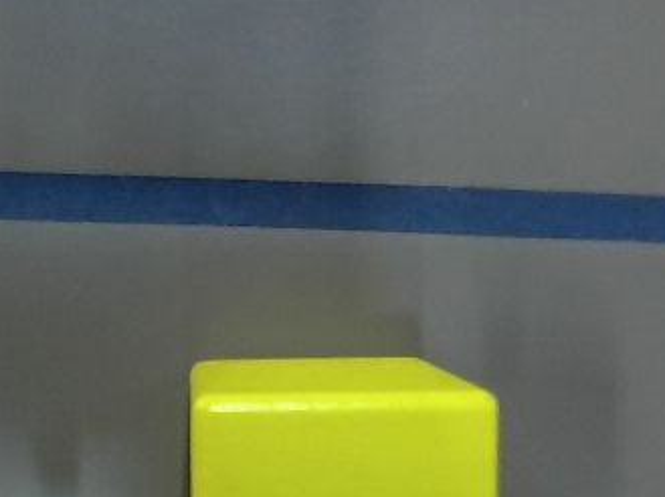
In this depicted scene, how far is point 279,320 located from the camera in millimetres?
195

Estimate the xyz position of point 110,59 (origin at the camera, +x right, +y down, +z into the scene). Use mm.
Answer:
(-45, -38, 190)

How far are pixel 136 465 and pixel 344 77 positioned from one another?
9.1 cm

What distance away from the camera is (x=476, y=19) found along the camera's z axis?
7.98 inches

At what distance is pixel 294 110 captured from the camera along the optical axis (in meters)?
0.196

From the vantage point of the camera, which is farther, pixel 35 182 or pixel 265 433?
pixel 35 182

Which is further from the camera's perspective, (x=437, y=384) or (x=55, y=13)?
(x=55, y=13)

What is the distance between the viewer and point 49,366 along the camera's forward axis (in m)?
0.187

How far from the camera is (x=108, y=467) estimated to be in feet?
0.619

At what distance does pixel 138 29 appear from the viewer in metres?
0.191

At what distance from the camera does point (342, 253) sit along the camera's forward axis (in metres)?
0.197

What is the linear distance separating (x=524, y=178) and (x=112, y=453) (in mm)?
104

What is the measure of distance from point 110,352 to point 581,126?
0.361 ft

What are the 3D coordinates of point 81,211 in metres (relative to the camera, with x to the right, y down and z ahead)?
(-0.051, -0.008, 0.188)

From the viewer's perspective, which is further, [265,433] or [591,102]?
[591,102]

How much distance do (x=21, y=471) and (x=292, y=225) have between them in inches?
2.98

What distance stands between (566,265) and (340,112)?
5.8cm

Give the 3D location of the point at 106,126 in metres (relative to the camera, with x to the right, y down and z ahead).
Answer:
(-0.046, -0.025, 0.190)

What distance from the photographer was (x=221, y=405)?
0.147 m

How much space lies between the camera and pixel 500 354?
0.203 metres
